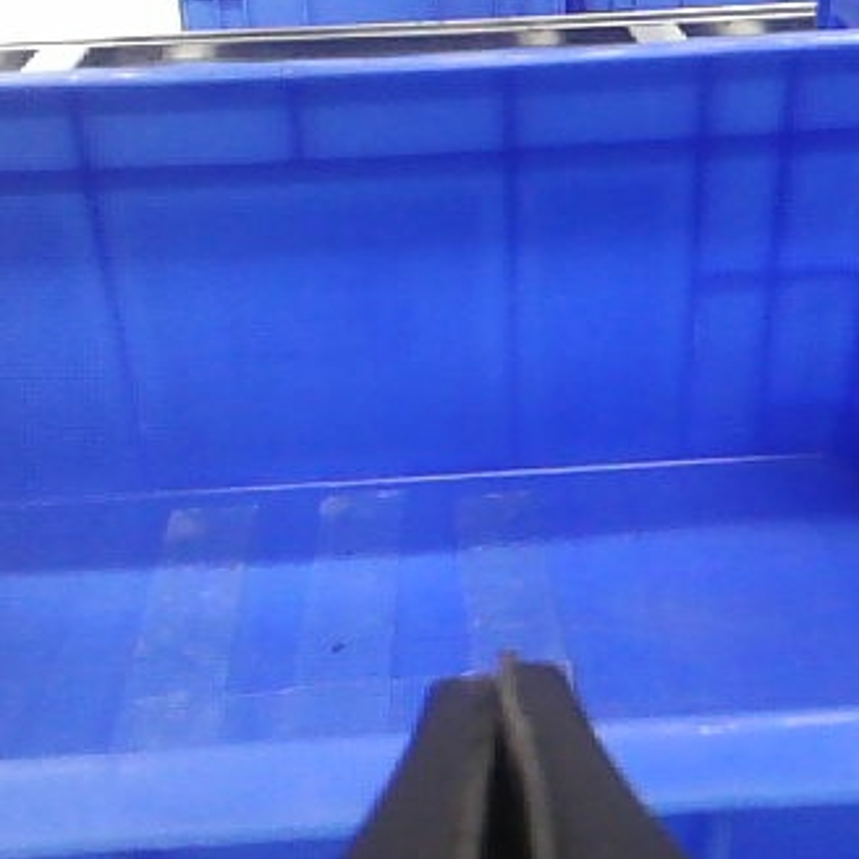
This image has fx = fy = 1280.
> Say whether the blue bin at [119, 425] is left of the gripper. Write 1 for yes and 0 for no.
1
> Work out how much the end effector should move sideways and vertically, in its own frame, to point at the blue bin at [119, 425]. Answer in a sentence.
Move the gripper 12.7 cm to the left and 9.0 cm down.
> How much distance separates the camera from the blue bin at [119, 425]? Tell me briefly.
About 45.2 cm.
